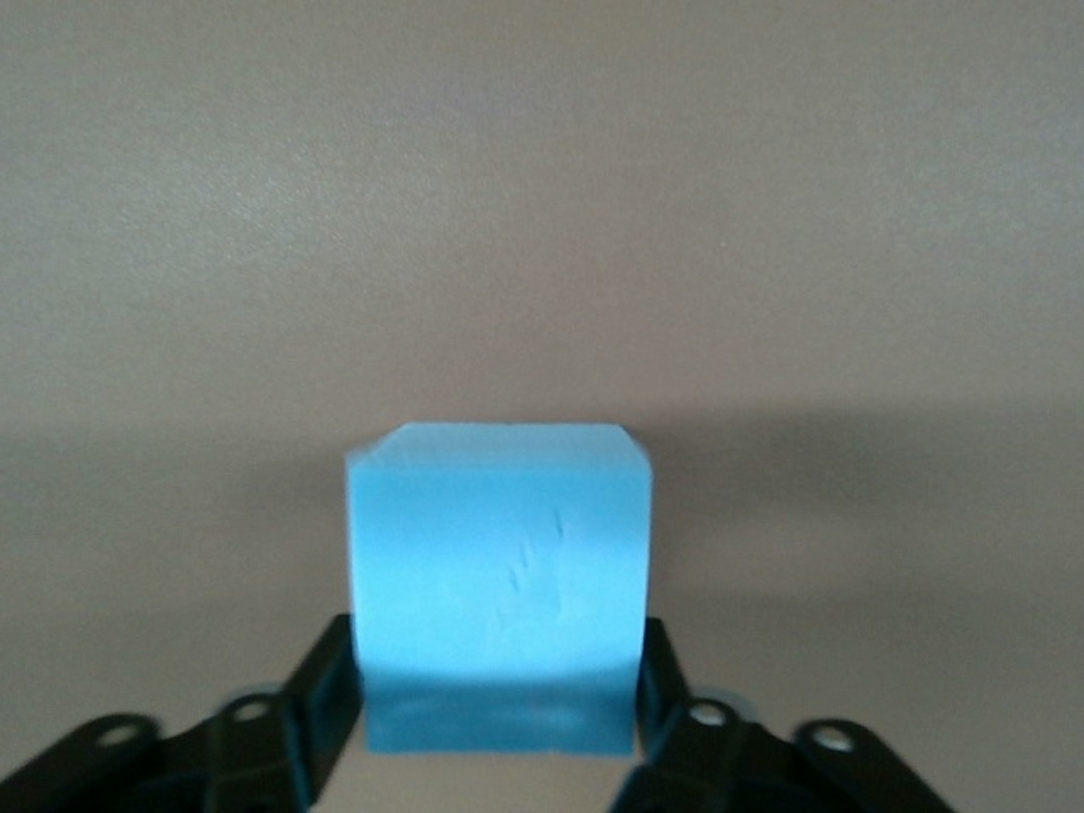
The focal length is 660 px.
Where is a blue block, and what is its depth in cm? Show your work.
Pixel: (498, 534)
Edge pixels: (351, 586), (646, 590)
Span in the image = √((646 − 351)² + (590 − 586)²) = 295 px
Physical span ≈ 5.7 cm
Depth = focal length × physical span / span in the image = 660 × 5.7 / 295 = 12.8 cm
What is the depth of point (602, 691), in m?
0.13
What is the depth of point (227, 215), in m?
0.17
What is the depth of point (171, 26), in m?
0.17
